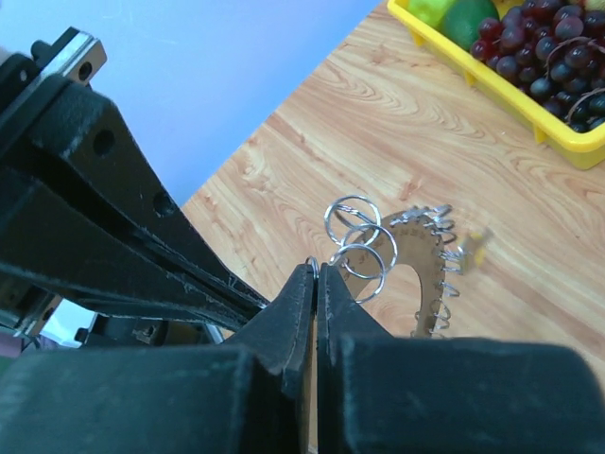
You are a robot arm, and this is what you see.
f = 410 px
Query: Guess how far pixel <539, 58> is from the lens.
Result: 0.360 meters.
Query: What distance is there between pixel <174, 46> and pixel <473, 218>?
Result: 0.495 meters.
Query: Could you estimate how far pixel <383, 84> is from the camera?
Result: 0.579 meters.
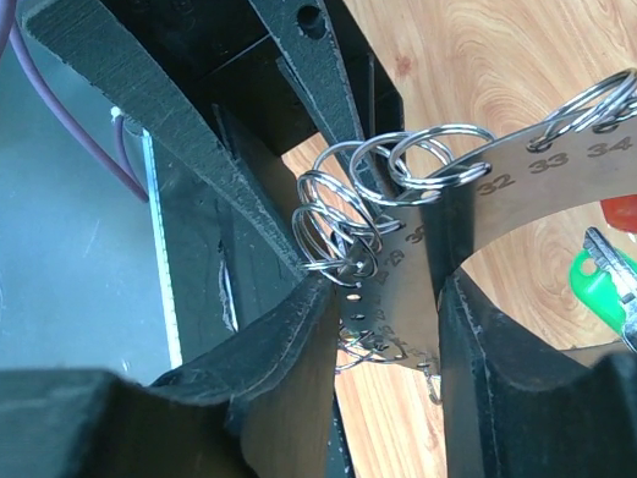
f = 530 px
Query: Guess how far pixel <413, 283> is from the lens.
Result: 0.135 meters.
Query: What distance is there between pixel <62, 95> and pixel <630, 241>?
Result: 0.542 meters.
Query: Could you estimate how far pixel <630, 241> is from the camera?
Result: 0.284 meters.
